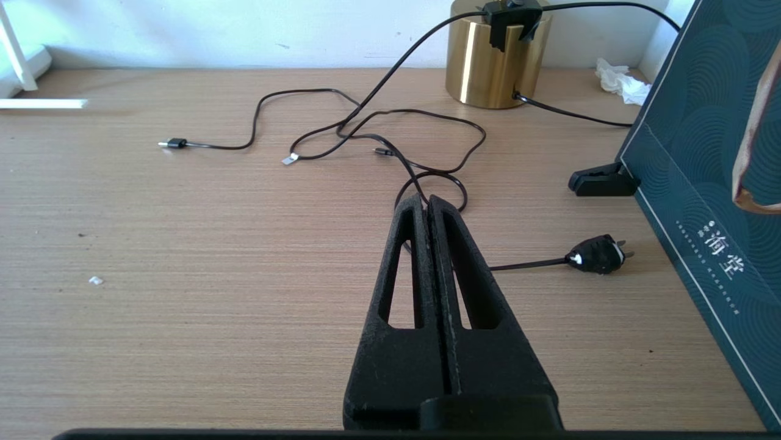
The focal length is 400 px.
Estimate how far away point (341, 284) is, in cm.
32.8
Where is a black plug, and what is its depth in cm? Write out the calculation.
Position in the image: (598, 255)
Opposite edges: (591, 238), (607, 273)
Size in pixels = √((607 - 591)² + (273 - 238)²) = 38 px
Real size ≈ 3.2 cm
Distance = focal length × real size / size in pixels = 400 × 3.2 / 38 = 33.7 cm
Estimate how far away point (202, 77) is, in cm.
56.4
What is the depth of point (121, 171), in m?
0.429
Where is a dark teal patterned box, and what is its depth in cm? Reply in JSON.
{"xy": [720, 239], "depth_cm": 30.1}
